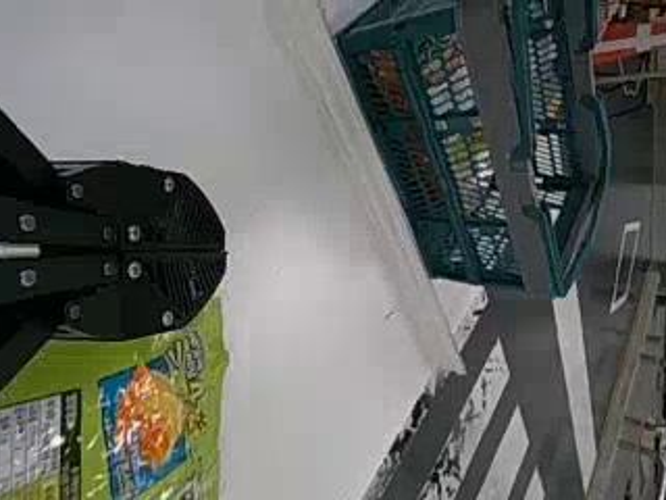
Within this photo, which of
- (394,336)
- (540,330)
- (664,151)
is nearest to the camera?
(394,336)

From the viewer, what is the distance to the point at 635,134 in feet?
17.07

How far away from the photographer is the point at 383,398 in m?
0.51

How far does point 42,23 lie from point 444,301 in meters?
0.49

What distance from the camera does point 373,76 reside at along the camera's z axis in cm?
39.6

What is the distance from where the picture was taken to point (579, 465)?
189.45 inches

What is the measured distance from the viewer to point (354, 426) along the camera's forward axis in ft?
1.56

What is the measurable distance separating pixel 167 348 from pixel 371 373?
10.69 inches

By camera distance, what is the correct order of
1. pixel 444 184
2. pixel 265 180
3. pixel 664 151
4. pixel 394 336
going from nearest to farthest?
pixel 265 180 < pixel 444 184 < pixel 394 336 < pixel 664 151

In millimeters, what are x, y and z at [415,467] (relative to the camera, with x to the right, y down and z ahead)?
(390, 1029, 2110)

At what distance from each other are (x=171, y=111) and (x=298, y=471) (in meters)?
0.33

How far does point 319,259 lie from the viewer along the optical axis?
0.41 meters

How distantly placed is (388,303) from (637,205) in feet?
21.85

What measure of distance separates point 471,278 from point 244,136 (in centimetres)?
28.7

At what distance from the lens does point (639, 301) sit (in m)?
6.87

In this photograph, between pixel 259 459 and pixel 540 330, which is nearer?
pixel 259 459

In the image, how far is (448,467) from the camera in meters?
2.38

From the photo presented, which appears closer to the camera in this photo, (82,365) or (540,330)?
(82,365)

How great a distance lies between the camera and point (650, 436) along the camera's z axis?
19.556 ft

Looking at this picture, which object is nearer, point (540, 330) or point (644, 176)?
point (540, 330)

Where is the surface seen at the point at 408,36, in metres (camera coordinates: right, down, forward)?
(0.059, -0.164, 0.343)

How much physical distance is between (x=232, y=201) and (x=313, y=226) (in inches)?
3.38

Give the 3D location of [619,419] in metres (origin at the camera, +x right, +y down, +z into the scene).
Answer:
(3.778, 2.247, 5.682)
